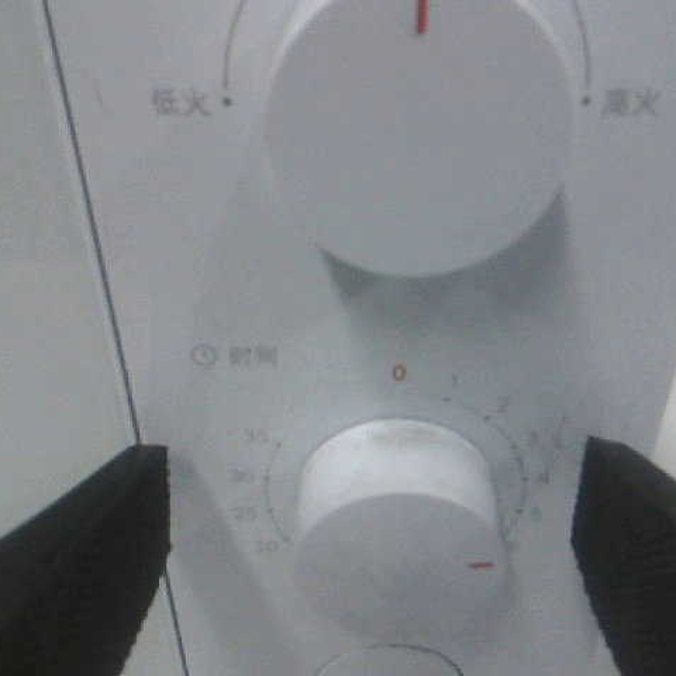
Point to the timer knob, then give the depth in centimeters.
<396, 530>, 11.4cm
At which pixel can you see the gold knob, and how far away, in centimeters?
Can't see any gold knob
